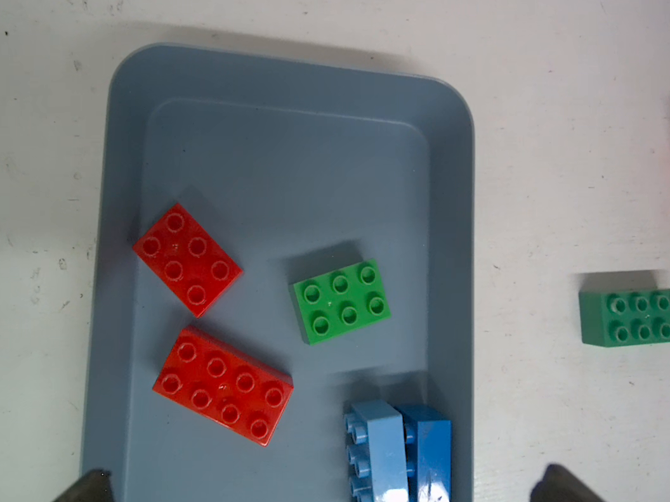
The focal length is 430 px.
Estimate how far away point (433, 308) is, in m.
0.254
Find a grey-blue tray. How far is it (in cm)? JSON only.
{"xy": [315, 161], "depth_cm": 25.4}
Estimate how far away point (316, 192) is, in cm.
25.3
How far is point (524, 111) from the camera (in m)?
0.285
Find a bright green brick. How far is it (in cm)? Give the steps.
Position in the image: (341, 298)
Edges: (300, 315), (382, 287)
Size in the image = sqrt((382 - 300)**2 + (315 - 287)**2) = 87 px
Real size ~ 4.7 cm
Depth = focal length * real size / size in the image = 430 * 4.7 / 87 = 23.2 cm
